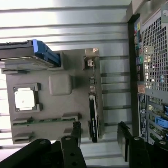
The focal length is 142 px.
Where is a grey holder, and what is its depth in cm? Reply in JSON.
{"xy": [60, 86], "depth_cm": 18.8}
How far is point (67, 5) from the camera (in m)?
0.329
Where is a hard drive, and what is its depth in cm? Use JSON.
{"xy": [18, 60], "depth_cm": 18.3}
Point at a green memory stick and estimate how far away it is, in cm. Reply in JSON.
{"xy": [43, 121], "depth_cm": 31.3}
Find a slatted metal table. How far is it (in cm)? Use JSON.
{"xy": [51, 20], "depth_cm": 33.0}
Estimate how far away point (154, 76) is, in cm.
23.7
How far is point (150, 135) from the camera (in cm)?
32.0
